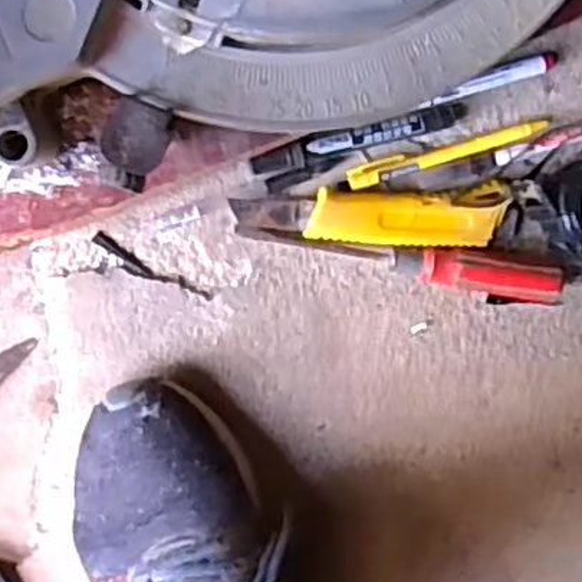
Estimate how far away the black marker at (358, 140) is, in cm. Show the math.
Edge pixels: (250, 170), (466, 116)
Physical size parallel to the image plane ≈ 13.6 cm
Apparent size = √((466 − 250)² + (170 − 116)²) = 223 px
Focal length ≈ 890 px
Distance = focal length × physical size / apparent size = 890 × 13.6 / 223 = 54.3 cm
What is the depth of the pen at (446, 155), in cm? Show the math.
Edge pixels: (343, 181), (550, 122)
Physical size parallel to the image plane ≈ 13.4 cm
Apparent size = √((550 − 343)² + (181 − 122)²) = 215 px
Distance = focal length × physical size / apparent size = 890 × 13.4 / 215 = 55.5 cm
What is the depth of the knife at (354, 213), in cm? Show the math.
Edge pixels: (234, 219), (508, 213)
Physical size parallel to the image plane ≈ 16.9 cm
Apparent size = √((508 − 234)² + (219 − 213)²) = 274 px
Distance = focal length × physical size / apparent size = 890 × 16.9 / 274 = 54.9 cm
